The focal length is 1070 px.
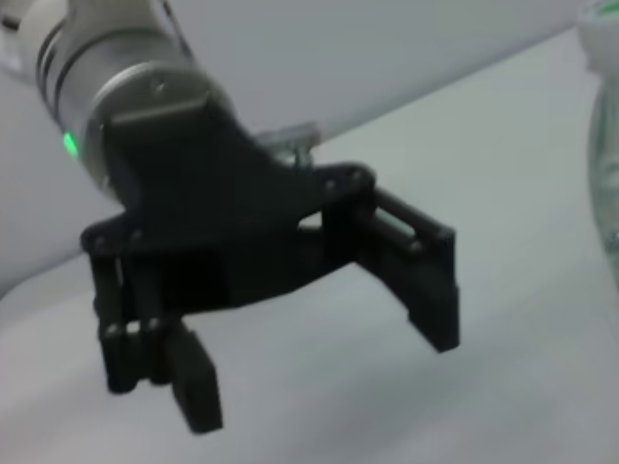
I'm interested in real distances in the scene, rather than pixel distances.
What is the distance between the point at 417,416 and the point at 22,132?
438mm

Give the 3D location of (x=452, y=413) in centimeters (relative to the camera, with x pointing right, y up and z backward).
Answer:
(6.4, -8.1, -48.4)

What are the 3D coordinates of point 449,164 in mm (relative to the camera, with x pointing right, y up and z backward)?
(95, 46, -725)

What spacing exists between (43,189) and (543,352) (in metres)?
0.460

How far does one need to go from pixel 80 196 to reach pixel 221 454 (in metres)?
0.360

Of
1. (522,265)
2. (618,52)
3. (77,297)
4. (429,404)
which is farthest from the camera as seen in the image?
(77,297)

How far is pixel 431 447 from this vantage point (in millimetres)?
470

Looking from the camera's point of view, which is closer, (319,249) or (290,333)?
(319,249)

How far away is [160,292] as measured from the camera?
1.062 feet

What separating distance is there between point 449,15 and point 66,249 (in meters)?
0.351

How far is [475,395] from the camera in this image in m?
0.489

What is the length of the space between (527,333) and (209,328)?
21.6 centimetres

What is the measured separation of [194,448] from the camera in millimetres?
544

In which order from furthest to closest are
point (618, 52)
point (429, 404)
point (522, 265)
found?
point (522, 265)
point (429, 404)
point (618, 52)

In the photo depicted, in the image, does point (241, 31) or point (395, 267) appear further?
point (241, 31)

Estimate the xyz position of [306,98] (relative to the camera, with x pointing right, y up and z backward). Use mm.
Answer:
(-2, 106, -856)

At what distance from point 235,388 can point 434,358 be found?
11.4 cm

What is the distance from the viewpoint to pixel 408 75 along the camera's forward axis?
2.833ft

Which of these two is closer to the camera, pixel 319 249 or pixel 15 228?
pixel 319 249

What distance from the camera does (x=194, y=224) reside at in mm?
322

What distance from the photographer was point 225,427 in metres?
0.549

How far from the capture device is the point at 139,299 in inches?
12.55

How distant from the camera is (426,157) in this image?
75.4 cm
